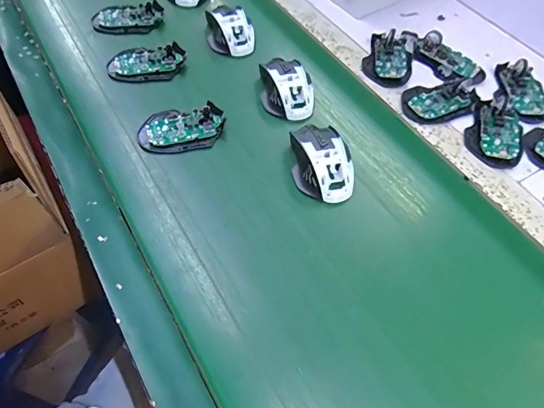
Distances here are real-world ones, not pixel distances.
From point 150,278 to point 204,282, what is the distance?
0.06m

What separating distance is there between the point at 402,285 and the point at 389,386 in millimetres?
110

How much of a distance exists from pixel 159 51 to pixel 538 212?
21.95 inches

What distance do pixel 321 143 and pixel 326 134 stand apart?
0.102 ft

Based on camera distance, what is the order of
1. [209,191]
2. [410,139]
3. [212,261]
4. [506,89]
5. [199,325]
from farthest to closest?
[506,89], [410,139], [209,191], [212,261], [199,325]

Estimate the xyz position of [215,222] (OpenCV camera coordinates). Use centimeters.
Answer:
(-6.8, 2.2, 46.4)

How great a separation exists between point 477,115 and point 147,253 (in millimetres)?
496

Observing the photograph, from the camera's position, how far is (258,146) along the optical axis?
530mm

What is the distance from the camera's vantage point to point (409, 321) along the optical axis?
18.25 inches

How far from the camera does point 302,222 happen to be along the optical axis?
18.91 inches

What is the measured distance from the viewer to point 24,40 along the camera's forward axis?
596 mm

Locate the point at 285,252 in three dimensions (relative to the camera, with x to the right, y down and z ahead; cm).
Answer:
(1.4, 5.6, 45.9)

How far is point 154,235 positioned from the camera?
44.2cm

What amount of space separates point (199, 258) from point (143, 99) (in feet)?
0.86

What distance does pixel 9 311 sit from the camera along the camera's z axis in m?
0.55

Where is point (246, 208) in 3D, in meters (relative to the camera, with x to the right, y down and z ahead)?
(-0.033, 0.005, 0.482)

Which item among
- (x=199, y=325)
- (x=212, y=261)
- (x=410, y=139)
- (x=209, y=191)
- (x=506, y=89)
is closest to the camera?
(x=199, y=325)

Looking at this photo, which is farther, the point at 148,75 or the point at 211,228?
the point at 148,75

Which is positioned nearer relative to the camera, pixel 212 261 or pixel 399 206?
pixel 212 261

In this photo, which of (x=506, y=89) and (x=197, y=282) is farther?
(x=506, y=89)

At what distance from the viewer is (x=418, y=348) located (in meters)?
0.45

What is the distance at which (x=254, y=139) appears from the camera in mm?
535

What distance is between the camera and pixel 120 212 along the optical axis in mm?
462
